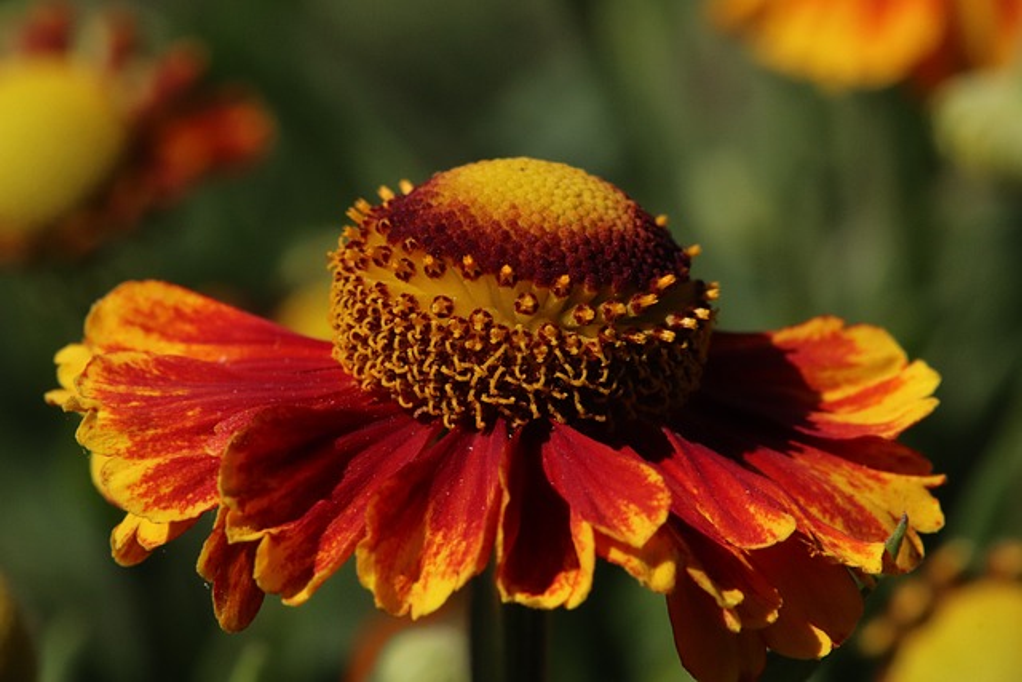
[request] Quick question, how long is the yellow disc floret at column 519, row 299?
(A) 20 mm
(B) 10 mm
(C) 42 mm
[reply] A
[request] Please report the distance between the lens and the yellow disc floret at column 519, row 299.
(A) 137 mm
(B) 264 mm
[reply] A
